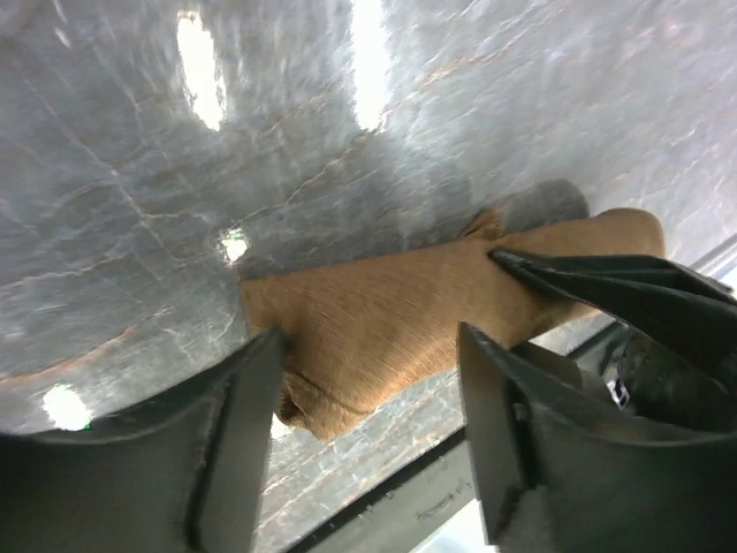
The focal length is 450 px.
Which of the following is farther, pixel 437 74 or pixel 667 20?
pixel 667 20

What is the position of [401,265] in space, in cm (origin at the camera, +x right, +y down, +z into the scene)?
(1.0, -0.5, 17.8)

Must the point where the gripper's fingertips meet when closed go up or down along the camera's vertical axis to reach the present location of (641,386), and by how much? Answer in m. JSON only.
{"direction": "down", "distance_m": 0.029}

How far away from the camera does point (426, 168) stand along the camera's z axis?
181mm

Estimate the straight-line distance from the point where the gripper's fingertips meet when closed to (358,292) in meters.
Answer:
0.02

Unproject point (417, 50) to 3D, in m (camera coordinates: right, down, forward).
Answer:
(0.014, -0.077, 0.151)

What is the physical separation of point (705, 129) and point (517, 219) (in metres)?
0.22

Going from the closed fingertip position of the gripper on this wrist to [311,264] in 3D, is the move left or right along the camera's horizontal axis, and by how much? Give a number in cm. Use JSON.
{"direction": "left", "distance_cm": 2.2}

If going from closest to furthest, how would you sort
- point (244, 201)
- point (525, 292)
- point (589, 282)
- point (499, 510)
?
point (499, 510), point (244, 201), point (589, 282), point (525, 292)

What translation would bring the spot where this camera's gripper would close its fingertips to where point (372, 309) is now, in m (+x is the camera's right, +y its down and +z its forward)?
(0.001, -0.008, 0.013)

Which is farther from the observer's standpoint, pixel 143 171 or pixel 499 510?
pixel 143 171

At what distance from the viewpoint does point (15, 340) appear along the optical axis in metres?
0.12

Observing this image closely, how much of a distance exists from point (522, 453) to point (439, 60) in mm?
134

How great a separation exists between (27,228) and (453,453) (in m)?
0.31

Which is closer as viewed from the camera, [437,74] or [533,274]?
[437,74]

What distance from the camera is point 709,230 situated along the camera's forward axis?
0.49 m

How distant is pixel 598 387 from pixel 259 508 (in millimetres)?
170

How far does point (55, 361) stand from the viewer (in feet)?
0.42

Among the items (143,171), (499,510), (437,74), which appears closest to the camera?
(499,510)

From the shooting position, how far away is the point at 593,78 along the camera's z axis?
0.22 meters

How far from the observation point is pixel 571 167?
0.815 feet

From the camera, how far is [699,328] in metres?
0.14

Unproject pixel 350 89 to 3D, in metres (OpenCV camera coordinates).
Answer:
(-0.008, -0.060, 0.143)

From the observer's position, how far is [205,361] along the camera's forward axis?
16.1 centimetres

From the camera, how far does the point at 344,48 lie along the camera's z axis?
136 mm

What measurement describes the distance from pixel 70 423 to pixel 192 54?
117mm

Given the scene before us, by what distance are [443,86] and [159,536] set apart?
6.24 inches
